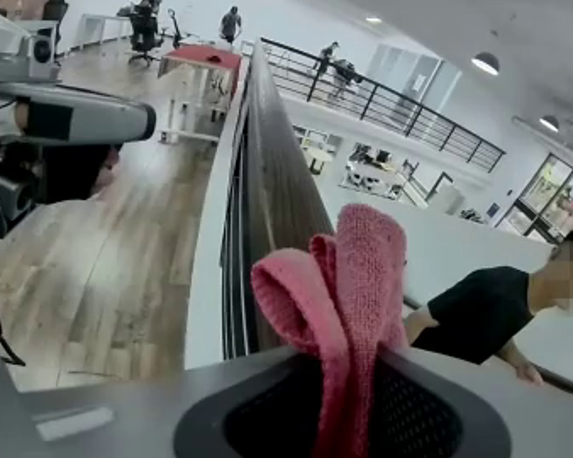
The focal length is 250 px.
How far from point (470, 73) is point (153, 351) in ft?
21.273

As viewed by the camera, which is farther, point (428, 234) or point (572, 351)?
point (428, 234)

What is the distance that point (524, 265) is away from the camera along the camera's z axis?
0.880 metres

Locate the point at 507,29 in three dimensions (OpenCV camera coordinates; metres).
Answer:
(3.310, -3.283, 2.375)

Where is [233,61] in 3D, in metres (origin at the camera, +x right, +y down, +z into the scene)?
(-0.562, -1.524, 2.158)

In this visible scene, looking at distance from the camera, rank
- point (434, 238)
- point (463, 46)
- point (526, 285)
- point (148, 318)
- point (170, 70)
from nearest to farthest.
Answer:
point (526, 285) → point (148, 318) → point (434, 238) → point (170, 70) → point (463, 46)

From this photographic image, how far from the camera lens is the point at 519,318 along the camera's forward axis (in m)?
0.538

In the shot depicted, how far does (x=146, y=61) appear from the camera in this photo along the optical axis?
167.78 inches

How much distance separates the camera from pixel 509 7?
6.435ft

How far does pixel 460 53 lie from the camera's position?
3567 mm

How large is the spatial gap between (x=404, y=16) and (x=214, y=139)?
404.3 centimetres

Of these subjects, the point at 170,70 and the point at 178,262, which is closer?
the point at 178,262

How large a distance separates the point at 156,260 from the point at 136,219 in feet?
1.088

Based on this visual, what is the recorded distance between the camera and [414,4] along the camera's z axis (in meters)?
2.991

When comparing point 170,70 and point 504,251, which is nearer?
point 504,251

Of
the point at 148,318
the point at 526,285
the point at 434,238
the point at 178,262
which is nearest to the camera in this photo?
the point at 526,285

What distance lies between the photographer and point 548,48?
6.602 feet

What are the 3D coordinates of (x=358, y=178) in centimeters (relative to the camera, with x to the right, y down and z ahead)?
(161.7, -115.7, 558.1)

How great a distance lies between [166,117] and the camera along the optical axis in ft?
8.519

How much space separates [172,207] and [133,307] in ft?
2.246

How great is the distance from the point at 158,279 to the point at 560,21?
488.8 cm

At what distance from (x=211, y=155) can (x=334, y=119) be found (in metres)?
3.318

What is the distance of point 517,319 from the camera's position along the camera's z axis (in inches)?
21.25
